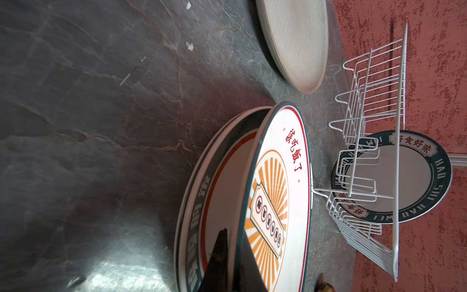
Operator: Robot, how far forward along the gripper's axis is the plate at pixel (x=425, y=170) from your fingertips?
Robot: 6.1 in
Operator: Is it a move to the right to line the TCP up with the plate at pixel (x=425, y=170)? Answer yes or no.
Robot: Yes
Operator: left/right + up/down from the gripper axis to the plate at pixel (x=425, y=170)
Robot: 12.4 in right, then 2.6 in down
